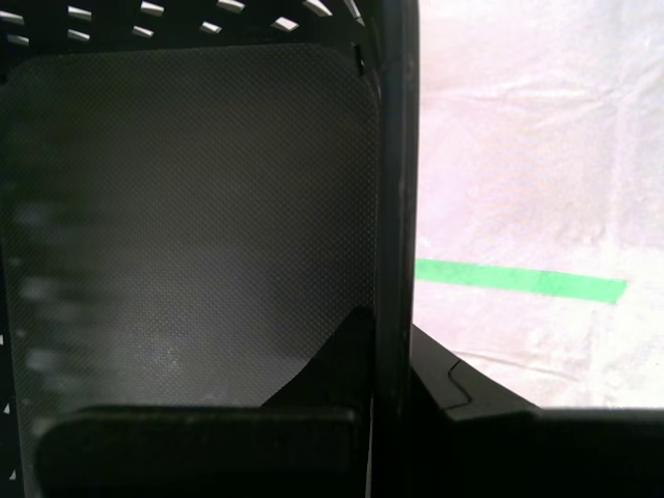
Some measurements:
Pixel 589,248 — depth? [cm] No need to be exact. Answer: 32 cm
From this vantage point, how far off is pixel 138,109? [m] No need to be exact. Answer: 0.16 m
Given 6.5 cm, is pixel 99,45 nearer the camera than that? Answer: no
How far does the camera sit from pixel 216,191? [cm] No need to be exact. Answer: 15 cm
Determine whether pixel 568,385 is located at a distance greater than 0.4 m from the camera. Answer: no
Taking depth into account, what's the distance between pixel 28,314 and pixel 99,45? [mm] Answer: 119 mm
